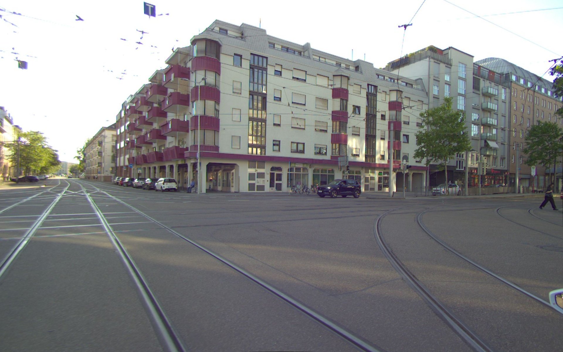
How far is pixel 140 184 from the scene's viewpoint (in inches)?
1594

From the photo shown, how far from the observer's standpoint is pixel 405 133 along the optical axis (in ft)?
148

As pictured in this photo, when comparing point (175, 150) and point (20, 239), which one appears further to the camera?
point (175, 150)

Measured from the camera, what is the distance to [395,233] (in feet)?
26.6

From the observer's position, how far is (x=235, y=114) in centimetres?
3039

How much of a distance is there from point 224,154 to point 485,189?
105 ft

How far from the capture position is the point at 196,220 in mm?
9728

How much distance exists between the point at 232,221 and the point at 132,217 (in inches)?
143

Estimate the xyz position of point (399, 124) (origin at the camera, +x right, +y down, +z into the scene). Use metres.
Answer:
(17.14, -7.67, 42.72)

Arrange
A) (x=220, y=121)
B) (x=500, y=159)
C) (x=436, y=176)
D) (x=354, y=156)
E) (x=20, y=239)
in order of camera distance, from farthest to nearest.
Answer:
(x=500, y=159)
(x=436, y=176)
(x=354, y=156)
(x=220, y=121)
(x=20, y=239)

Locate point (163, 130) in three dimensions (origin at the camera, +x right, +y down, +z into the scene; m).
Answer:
(-13.47, -5.15, 32.42)

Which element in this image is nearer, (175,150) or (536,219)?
(536,219)

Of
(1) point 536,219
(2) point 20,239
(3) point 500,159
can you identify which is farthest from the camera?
(3) point 500,159

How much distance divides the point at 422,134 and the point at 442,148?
224 cm

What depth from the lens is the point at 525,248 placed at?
650 centimetres

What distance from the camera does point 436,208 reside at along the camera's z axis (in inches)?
601

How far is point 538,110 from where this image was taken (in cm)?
7094

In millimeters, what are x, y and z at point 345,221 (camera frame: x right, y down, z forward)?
(2181, 1464, 10136)

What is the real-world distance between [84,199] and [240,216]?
1172 centimetres

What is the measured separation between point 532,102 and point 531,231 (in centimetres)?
8057

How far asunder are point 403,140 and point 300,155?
20.2 metres

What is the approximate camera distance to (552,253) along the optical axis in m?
6.17

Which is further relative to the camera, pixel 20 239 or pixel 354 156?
pixel 354 156
